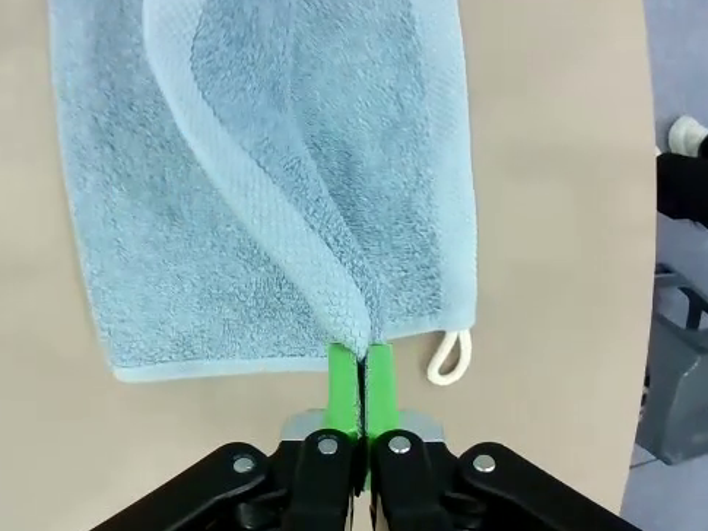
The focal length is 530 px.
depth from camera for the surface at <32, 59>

About 19.2cm

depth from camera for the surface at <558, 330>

About 25.3cm

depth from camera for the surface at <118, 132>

About 20.6cm

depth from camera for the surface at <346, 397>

About 12.6cm

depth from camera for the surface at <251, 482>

About 9.4cm

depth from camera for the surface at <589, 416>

About 27.2cm

